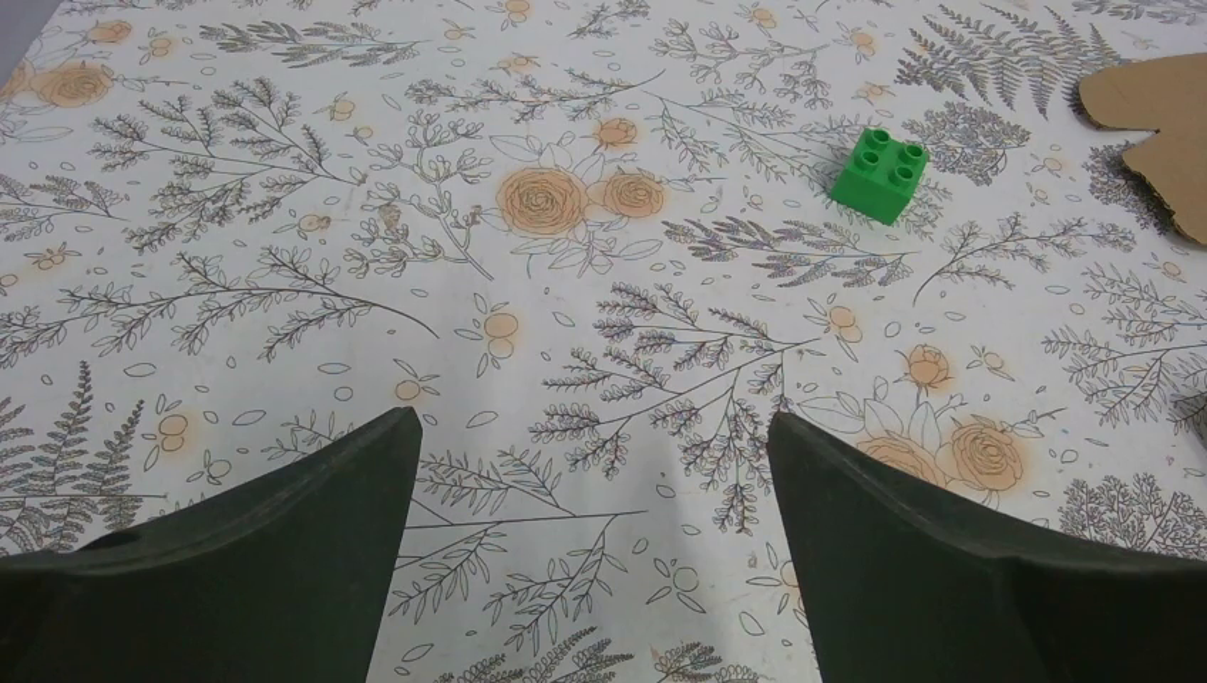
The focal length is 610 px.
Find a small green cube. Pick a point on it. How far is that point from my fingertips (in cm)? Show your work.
Where the fingertips would meet: at (598, 425), depth: about 14.9 cm
Small green cube: at (877, 178), depth: about 26.7 cm
Forward = object depth - fingertip depth = 26.7 - 14.9 = 11.8 cm
Right of the fingertips: about 12.1 cm
Down from the fingertips: about -9.3 cm
Distance = sqrt(forward^2 + right^2 + down^2) = sqrt(11.8^2 + 12.1^2 + (-9.3)^2) = 19.3 cm
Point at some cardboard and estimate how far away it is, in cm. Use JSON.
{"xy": [1142, 96], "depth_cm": 34.0}
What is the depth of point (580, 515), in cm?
20.2
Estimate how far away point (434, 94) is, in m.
0.292
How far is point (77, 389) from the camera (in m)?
0.206
